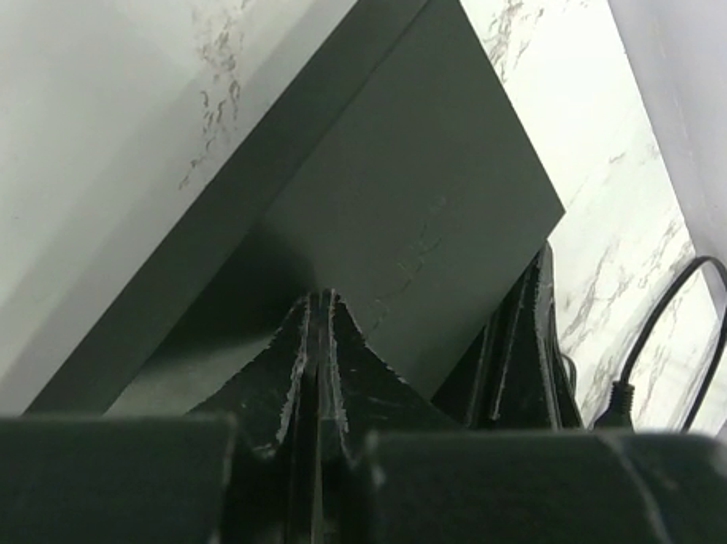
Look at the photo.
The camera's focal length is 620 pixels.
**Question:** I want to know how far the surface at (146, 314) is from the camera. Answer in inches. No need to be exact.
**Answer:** Depth: 5 in.

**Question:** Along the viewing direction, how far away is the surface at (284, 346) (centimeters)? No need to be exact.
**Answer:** 11 cm or so.

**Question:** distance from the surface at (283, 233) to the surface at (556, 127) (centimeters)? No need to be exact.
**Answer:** It's about 14 cm.

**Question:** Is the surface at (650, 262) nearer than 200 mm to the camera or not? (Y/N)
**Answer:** N

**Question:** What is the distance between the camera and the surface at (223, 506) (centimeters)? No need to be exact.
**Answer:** The surface at (223, 506) sits about 3 cm away.

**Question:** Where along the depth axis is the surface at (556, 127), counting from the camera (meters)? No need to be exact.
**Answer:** Somewhere near 0.24 m.

